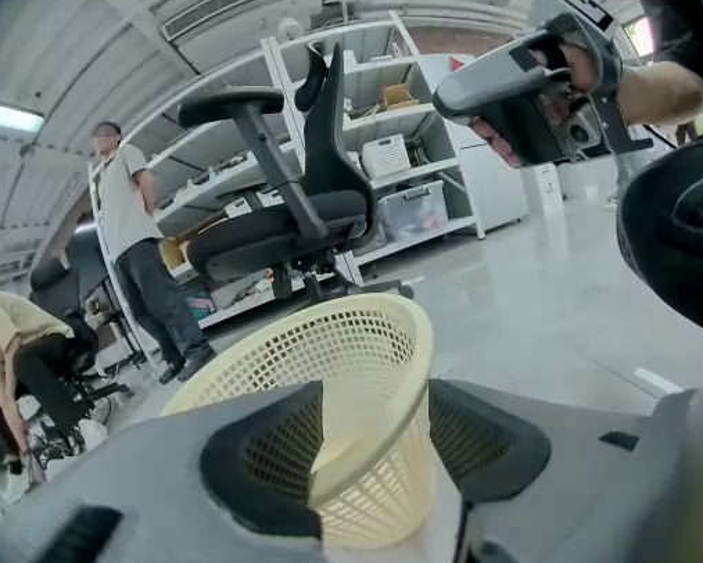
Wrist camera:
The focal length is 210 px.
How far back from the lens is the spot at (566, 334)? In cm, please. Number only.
29.7

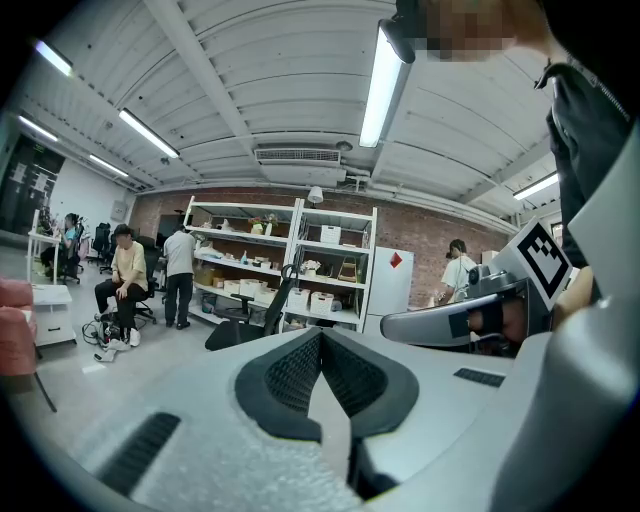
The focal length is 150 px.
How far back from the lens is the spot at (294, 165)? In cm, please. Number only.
211.4

